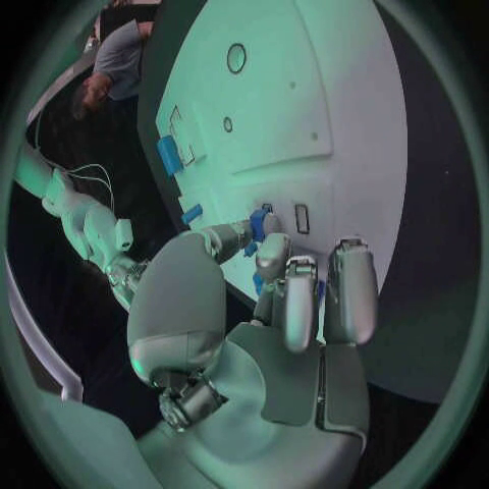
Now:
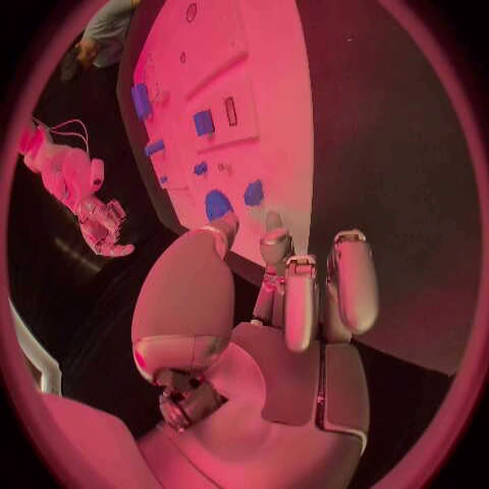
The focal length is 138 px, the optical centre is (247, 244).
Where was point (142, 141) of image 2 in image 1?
[171, 190]
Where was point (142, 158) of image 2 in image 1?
[171, 204]
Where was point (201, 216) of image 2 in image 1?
[245, 281]
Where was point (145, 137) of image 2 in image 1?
[175, 188]
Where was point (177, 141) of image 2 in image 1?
[221, 214]
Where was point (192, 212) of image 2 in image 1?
[233, 274]
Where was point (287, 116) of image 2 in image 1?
[367, 241]
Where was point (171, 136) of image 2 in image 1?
[212, 205]
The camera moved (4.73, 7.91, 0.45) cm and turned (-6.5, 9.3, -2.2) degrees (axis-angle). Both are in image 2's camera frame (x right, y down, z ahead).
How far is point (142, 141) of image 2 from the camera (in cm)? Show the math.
In image 1: (171, 190)
Lens distortion: too large to triangulate
Estimated depth ≈ 31.5 cm
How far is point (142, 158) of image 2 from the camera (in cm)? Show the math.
In image 1: (171, 204)
Lens distortion: too large to triangulate
Estimated depth ≈ 38.8 cm
